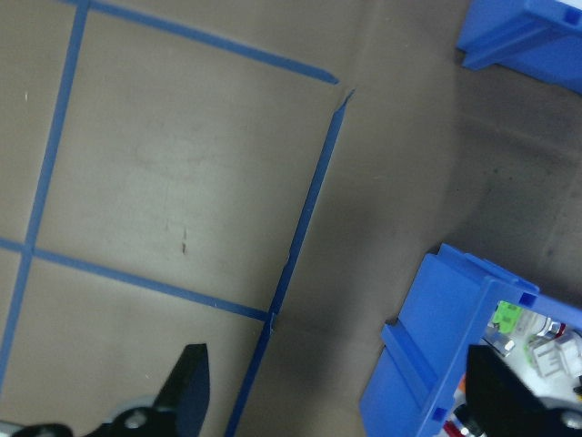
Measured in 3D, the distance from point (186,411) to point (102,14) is 36.5 centimeters.
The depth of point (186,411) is 11.8 centimeters.
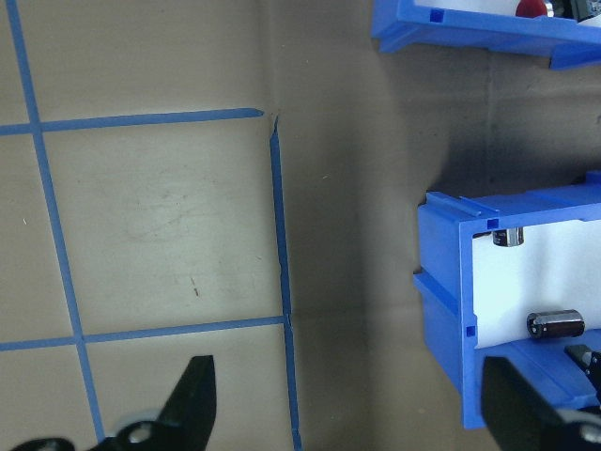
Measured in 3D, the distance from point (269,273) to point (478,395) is 24.4 centimeters.
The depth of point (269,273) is 49.7 centimeters.
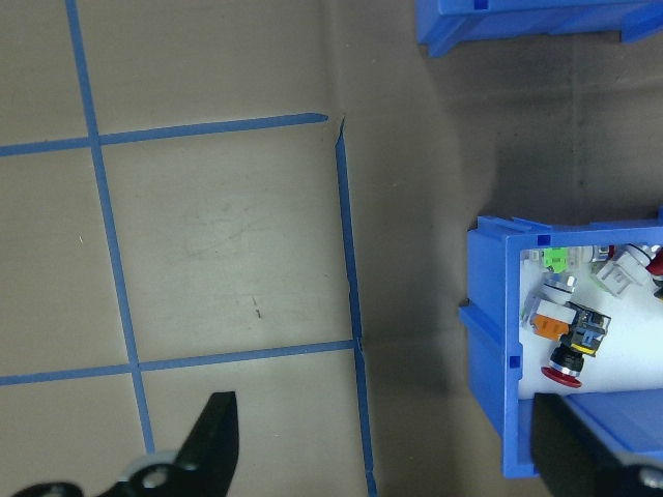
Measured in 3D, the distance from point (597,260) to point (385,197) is 21.1 centimeters.
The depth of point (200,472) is 10.8 centimeters.
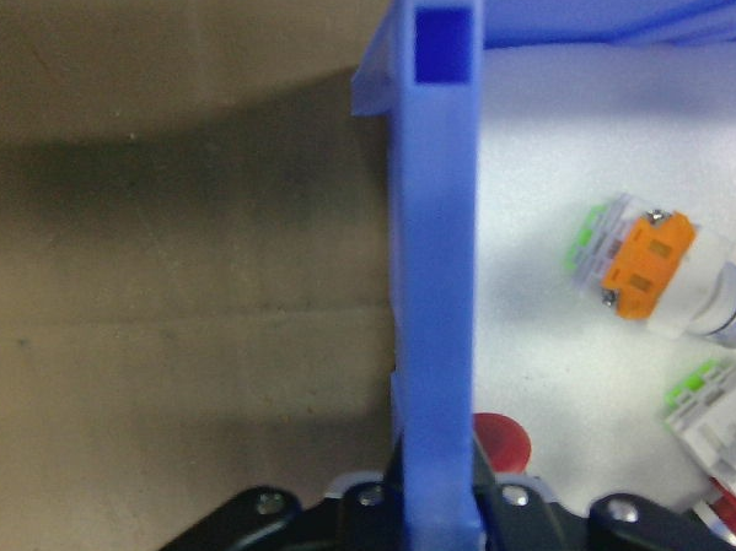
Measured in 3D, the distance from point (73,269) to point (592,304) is 21.5 centimeters.
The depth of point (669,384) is 25.6 centimeters.
